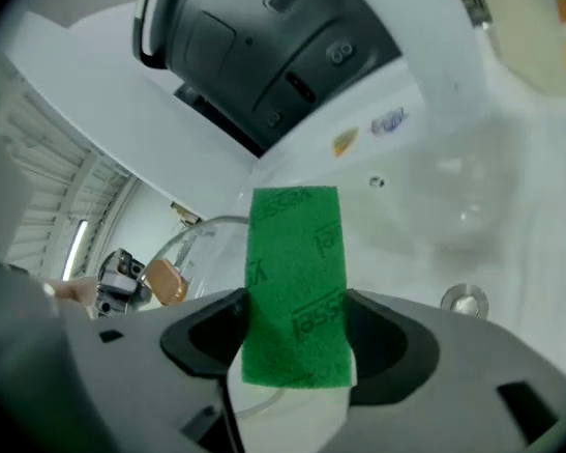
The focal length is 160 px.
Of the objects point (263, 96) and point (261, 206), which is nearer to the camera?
point (261, 206)

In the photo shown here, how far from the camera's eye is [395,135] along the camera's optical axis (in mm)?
104

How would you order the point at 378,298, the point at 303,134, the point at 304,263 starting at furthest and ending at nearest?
the point at 303,134, the point at 304,263, the point at 378,298

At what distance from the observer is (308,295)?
0.090 metres

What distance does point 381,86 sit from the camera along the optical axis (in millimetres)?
113

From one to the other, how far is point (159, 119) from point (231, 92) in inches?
8.35

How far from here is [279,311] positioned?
0.088 meters

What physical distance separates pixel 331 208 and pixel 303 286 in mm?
52

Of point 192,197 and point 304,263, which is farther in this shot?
point 192,197

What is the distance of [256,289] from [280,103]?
40.9 centimetres

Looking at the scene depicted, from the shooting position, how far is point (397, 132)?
4.02 inches

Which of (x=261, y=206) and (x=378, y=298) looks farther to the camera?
(x=261, y=206)

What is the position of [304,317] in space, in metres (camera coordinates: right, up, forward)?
(0.012, -0.055, 0.086)

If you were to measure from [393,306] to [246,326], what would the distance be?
8.2 cm

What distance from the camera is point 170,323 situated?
0.169 ft

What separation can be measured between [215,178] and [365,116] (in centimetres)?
39.2

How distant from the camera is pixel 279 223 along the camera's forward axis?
0.331 feet

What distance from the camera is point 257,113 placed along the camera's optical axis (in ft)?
1.199

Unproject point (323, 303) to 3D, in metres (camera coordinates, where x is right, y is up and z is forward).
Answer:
(0.024, -0.046, 0.087)

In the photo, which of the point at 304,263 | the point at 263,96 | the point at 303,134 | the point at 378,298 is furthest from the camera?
the point at 263,96

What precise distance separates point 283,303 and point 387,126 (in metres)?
0.171

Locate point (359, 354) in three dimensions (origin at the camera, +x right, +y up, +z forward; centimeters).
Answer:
(4.0, -7.1, 6.8)

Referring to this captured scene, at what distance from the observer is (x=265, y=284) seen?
0.094m
